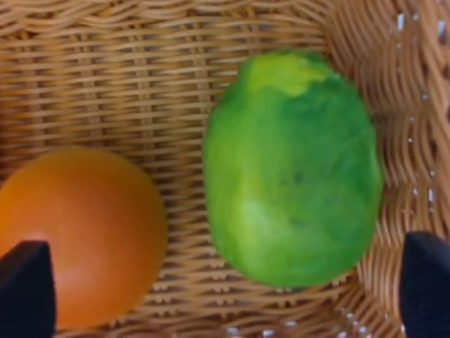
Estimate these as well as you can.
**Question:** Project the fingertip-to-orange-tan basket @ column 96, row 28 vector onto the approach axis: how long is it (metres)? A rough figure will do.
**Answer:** 0.14 m.

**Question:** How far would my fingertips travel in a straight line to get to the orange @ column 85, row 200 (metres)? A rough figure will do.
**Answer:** 0.09 m.

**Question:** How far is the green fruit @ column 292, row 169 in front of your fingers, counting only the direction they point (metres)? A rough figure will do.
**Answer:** 0.06 m.

